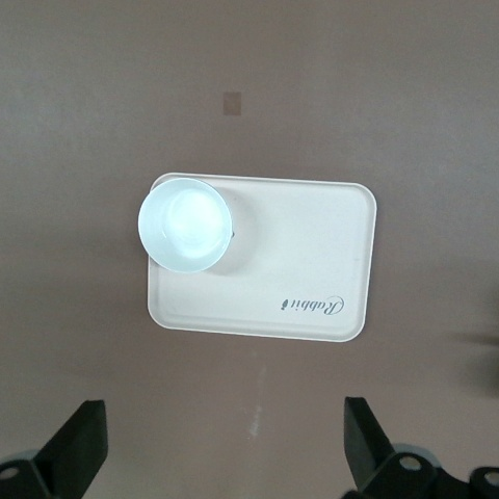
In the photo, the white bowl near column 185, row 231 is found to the left of the gripper.
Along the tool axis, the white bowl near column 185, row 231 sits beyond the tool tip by 38.7 cm.
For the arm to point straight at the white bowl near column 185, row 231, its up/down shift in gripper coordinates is 5.9 cm up.
